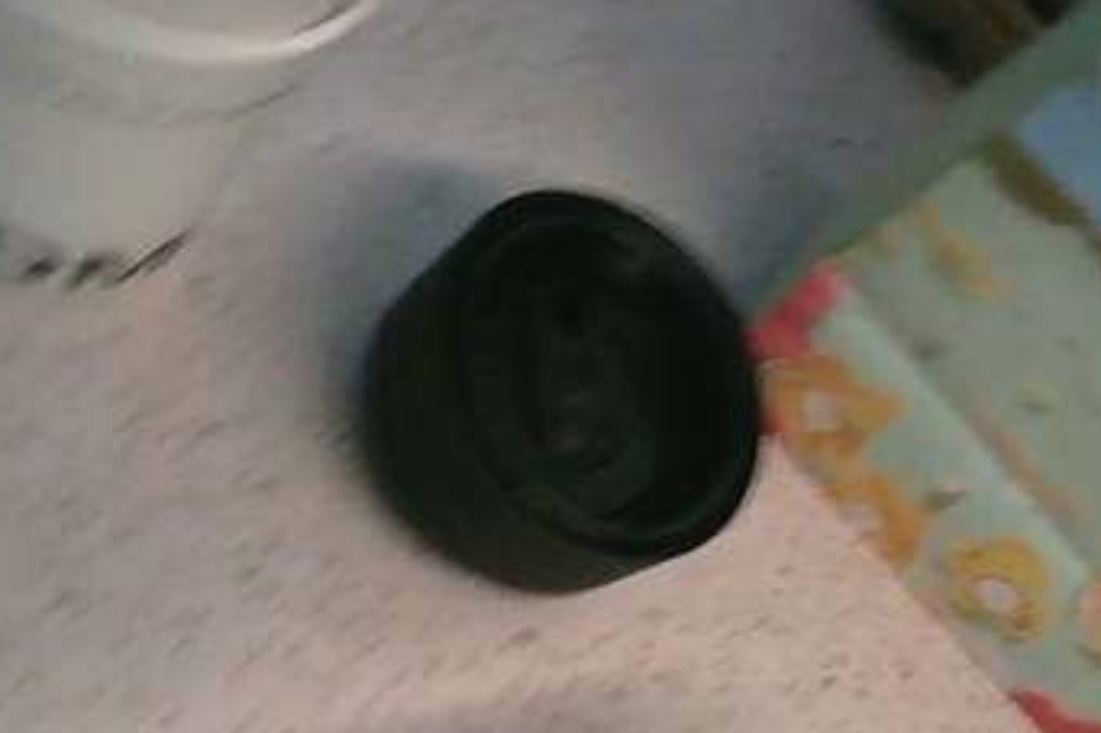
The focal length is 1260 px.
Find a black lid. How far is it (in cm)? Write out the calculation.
Pixel: (560, 379)
Opposite edges: (431, 269), (702, 541)
Size in pixels = sqrt((702 - 431)^2 + (541 - 269)^2) = 384 px
Physical size ≈ 8.6 cm
Distance from the camera = focal length * physical size / size in pixels = 1260 * 8.6 / 384 = 28.2 cm
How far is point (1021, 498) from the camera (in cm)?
34.6
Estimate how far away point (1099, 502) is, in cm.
33.1
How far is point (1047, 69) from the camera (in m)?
0.287
